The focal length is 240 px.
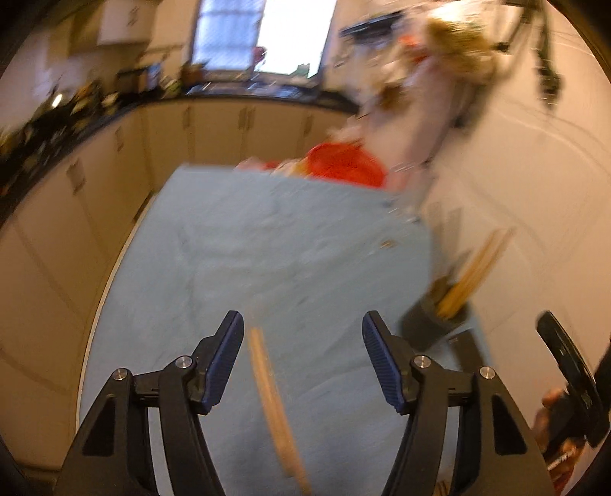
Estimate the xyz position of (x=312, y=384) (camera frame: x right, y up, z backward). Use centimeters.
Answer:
(1.2, -16.7, -26.8)

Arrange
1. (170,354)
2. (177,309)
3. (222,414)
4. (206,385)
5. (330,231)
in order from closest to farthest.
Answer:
1. (206,385)
2. (222,414)
3. (170,354)
4. (177,309)
5. (330,231)

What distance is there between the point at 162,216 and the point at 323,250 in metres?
0.334

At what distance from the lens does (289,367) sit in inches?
10.95

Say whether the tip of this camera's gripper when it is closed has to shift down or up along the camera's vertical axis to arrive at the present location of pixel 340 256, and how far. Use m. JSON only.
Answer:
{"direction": "up", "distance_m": 0.030}

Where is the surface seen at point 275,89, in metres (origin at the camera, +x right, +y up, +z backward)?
(-0.192, 1.158, -1.344)

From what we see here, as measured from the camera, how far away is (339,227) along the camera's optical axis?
0.499 metres

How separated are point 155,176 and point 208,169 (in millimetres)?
1270

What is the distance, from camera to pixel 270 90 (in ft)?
4.218

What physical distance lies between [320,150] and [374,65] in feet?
2.177

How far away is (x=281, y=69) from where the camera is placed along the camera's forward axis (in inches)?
58.68

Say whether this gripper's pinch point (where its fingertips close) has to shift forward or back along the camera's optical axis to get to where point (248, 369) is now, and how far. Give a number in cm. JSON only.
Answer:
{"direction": "forward", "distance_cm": 13.4}

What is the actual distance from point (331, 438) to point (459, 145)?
80.8 centimetres

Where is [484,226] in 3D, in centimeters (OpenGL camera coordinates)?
(49.5, 7.7, -49.8)

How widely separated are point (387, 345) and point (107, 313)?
0.371 m

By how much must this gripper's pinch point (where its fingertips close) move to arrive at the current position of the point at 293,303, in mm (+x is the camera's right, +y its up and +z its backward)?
(-14, -39, -219)

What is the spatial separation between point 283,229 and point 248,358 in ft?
0.854

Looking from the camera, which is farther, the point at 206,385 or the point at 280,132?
the point at 280,132

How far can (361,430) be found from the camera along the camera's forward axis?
0.753 ft

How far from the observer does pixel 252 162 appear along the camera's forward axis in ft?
3.111

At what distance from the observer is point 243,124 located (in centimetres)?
129.1

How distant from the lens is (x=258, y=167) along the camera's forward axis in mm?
938

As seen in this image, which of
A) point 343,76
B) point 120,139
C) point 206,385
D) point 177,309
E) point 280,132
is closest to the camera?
point 206,385

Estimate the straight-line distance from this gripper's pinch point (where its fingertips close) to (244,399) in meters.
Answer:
0.189

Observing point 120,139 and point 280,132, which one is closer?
point 120,139

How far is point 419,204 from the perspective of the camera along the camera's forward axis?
55.5 cm
